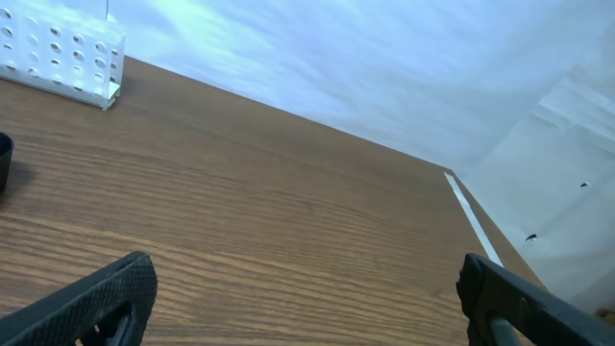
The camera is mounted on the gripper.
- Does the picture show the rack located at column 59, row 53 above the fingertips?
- Yes.
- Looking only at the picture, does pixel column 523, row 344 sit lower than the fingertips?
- Yes.
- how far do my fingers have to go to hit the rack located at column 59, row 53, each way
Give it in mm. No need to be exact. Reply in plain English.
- That's 290 millimetres left, 28 millimetres up and 305 millimetres forward.
